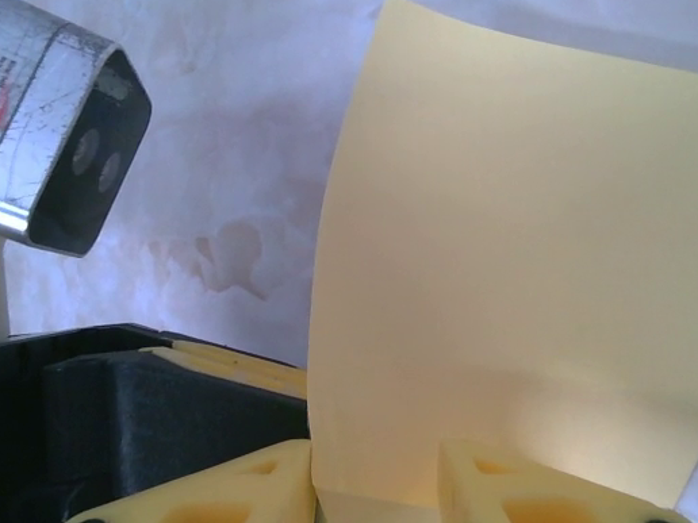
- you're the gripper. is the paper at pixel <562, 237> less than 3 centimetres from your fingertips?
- No
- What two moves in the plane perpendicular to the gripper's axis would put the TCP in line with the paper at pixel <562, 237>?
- Right by 4.0 centimetres / up by 2.7 centimetres
